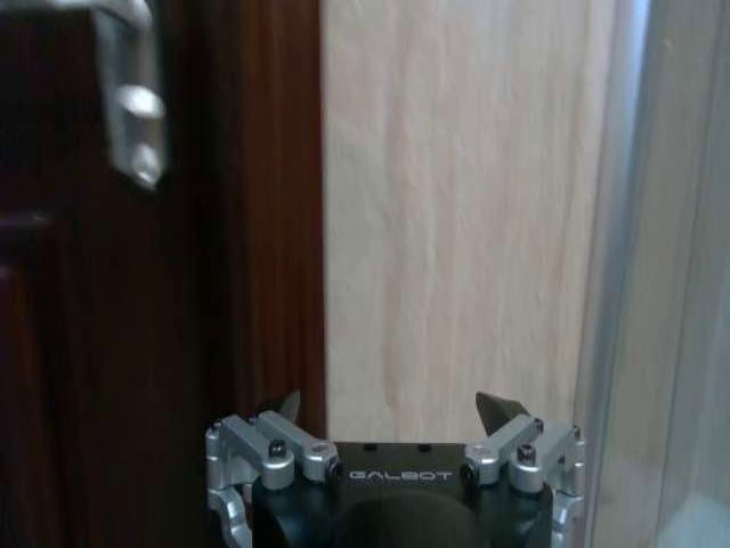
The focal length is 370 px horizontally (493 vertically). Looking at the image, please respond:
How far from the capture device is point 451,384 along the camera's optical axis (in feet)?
1.278

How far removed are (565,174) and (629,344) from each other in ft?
0.806

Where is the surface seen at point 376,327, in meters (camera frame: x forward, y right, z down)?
(0.329, 0.008, 0.033)

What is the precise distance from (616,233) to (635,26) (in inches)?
8.05

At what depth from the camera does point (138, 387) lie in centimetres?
32.2

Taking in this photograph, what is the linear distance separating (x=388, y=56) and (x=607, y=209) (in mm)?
387

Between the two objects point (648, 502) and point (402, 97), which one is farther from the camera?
point (648, 502)

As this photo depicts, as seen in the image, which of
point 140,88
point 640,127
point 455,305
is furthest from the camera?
point 640,127

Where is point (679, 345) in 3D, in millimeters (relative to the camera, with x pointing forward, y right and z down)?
(509, 431, 70)

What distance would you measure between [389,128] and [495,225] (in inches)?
6.03

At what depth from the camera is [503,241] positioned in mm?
403

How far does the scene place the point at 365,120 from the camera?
29.6cm

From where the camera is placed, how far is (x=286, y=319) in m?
0.287

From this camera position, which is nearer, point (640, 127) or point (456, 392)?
point (456, 392)

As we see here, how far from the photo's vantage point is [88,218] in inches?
11.42

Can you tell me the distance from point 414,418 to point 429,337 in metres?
0.062

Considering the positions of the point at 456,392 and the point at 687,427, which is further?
the point at 687,427

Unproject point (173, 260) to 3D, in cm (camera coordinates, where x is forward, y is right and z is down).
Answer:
(32.1, -16.7, -1.1)

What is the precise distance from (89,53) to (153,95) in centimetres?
4.5

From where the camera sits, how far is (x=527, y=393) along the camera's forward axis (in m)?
0.468

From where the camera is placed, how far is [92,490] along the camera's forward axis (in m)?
0.316

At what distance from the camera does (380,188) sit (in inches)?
12.27

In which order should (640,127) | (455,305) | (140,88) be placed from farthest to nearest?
(640,127), (455,305), (140,88)
